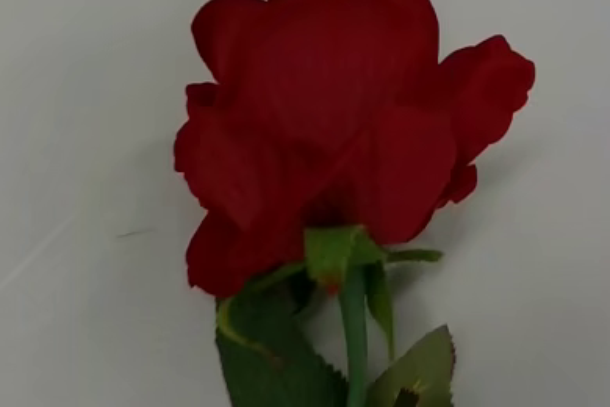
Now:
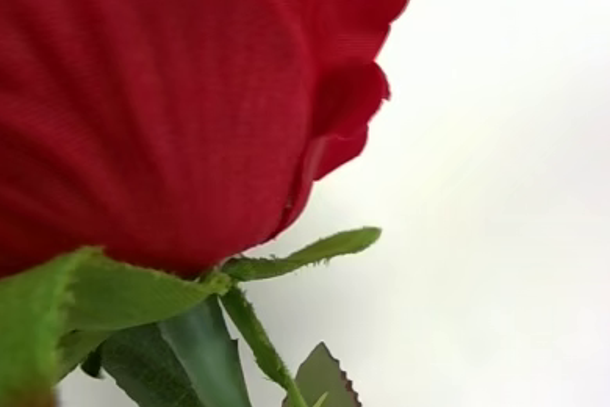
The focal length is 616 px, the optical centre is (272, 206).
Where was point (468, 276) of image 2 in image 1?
out of view
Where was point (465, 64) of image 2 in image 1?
out of view
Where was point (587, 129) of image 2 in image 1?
out of view
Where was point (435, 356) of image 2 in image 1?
out of view
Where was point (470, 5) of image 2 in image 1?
out of view
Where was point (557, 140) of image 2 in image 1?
out of view
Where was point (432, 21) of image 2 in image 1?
out of view
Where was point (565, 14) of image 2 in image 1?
out of view
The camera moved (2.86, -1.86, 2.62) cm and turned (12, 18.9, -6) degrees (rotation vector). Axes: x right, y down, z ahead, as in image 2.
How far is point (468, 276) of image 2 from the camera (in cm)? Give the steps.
Match in image 1: out of view, so can't triangulate
Estimated depth ≈ 24.4 cm
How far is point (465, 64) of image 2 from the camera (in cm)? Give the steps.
Match in image 1: out of view, so can't triangulate
Estimated depth ≈ 27.5 cm
